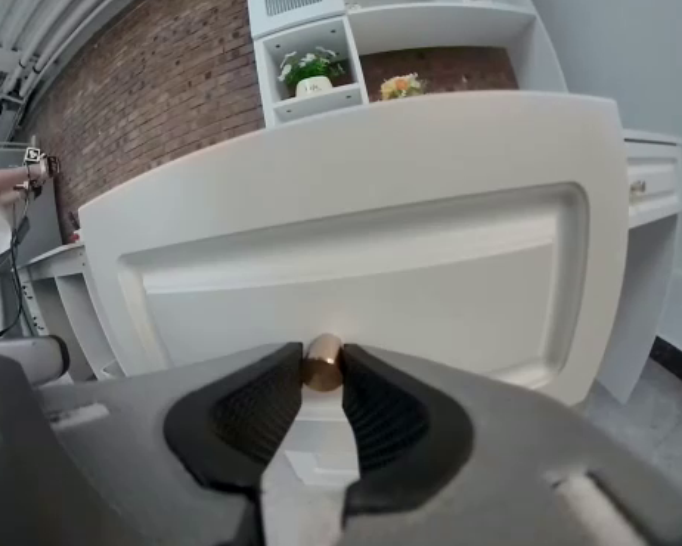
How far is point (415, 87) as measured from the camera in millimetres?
488

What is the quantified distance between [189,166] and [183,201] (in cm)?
1.9

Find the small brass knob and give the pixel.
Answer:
(324, 362)

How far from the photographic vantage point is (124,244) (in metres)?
0.10

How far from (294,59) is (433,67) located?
60.7 cm

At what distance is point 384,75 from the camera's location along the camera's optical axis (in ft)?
2.23

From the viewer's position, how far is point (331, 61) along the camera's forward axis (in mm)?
492

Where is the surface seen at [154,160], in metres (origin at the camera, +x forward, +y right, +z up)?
(0.840, -0.988, 0.560)

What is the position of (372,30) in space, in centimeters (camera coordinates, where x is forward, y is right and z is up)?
(46.8, 12.6, 78.3)

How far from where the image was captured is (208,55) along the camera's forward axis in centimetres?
65.2

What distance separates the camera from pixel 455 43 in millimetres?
548

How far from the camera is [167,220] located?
0.318ft

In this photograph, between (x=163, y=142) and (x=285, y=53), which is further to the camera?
(x=163, y=142)

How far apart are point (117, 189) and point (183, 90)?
1.23 m

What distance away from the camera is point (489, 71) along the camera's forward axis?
0.64 meters

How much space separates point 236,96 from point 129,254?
3.447 feet

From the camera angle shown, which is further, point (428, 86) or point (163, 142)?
point (163, 142)
